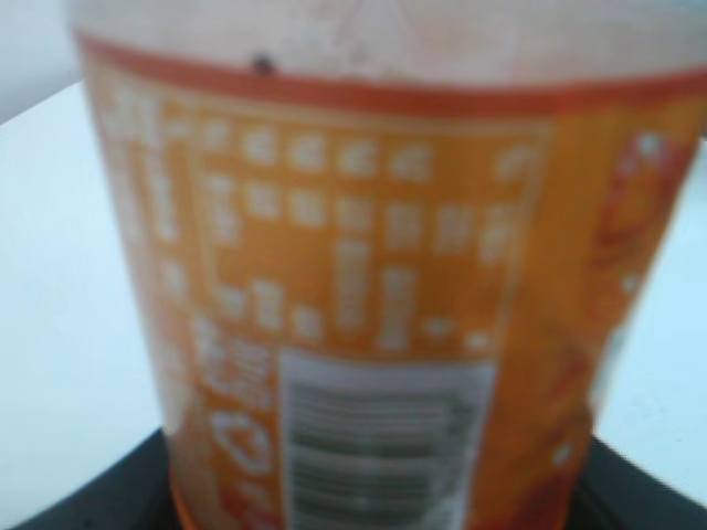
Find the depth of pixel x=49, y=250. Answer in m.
around 0.289 metres
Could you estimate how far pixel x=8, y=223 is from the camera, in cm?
around 30.8 centimetres
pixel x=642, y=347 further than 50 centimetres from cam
nope
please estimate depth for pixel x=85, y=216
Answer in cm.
around 31.7 centimetres
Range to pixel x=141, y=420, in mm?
around 202 millimetres
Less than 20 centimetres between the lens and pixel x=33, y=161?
nope
